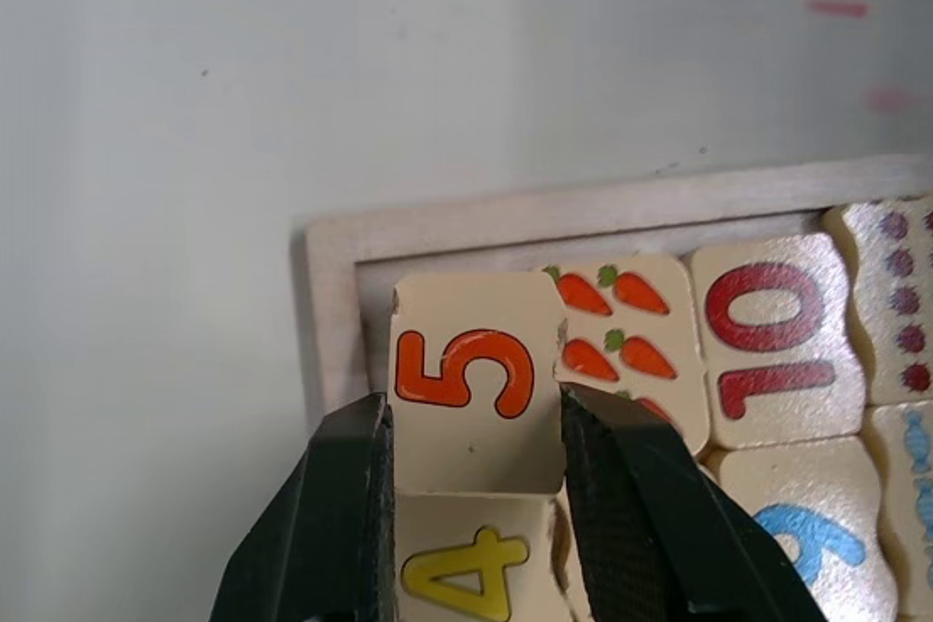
Could a parallel gripper set to 3.9cm close around the tile near x=786, y=376?
A. No B. Yes
Answer: B
Give the depth of the tile near x=786, y=376 relative to the camera.
A. 11.4cm B. 18.1cm
Answer: A
How much distance separates the camera from the puzzle board near x=774, y=327?
A. 17.9cm B. 11.4cm C. 28.2cm
Answer: B
